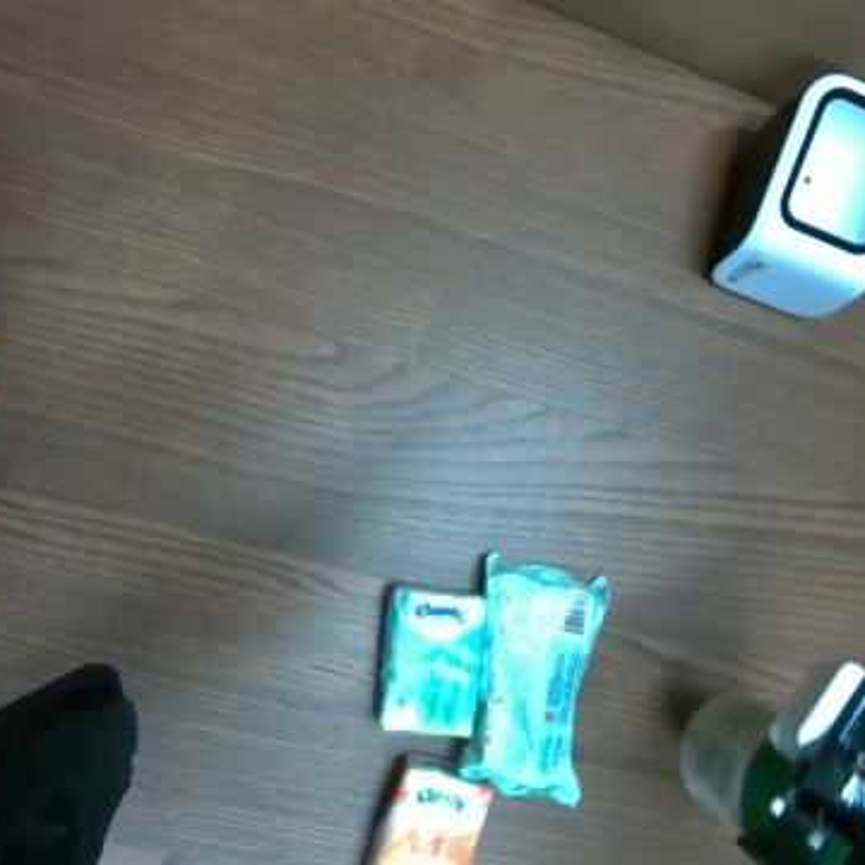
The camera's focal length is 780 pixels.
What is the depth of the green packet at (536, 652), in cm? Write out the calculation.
True span ≈ 12.4 cm
Opposite edges: (516, 794), (548, 568)
Span in pixels = sqrt((548 - 516)^2 + (794 - 568)^2) = 228 px
Depth = focal length * true span / span in pixels = 780 * 12.4 / 228 = 42.4 cm
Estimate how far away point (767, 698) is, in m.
0.499
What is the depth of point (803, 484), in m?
0.521
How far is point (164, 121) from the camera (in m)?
0.437
